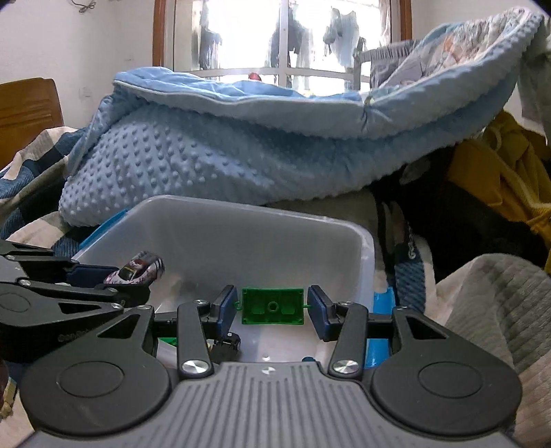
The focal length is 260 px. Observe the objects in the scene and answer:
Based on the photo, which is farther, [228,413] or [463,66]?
[463,66]

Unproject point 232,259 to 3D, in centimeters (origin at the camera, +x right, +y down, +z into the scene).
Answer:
(-4.8, 3.5, 31.3)

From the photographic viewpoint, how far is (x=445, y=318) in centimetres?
21.9

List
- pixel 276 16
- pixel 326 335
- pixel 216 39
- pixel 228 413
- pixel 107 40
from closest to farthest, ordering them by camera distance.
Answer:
pixel 228 413, pixel 326 335, pixel 107 40, pixel 276 16, pixel 216 39

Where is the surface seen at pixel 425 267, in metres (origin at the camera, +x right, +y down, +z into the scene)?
(0.193, 0.047, 0.280)

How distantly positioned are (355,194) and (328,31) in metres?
2.567

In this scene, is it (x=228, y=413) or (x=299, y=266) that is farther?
(x=299, y=266)

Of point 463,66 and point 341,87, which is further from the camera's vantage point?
point 341,87

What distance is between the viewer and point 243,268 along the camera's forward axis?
316 millimetres

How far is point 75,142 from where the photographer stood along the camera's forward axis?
1.744 feet

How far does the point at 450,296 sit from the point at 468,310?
0.200ft

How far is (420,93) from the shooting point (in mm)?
252

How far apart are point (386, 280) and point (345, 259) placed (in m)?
0.102

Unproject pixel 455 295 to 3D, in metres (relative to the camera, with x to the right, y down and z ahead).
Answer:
(0.212, 0.074, 0.234)

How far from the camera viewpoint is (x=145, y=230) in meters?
0.298

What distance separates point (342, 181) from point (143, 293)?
0.924 ft

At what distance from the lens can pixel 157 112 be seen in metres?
0.349

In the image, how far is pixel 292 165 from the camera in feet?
1.080

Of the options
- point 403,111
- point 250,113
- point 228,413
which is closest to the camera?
point 228,413

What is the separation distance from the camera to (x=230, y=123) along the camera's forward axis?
34.5 cm

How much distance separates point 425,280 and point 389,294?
106 millimetres

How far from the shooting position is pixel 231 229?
0.948 ft

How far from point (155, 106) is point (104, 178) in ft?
0.471
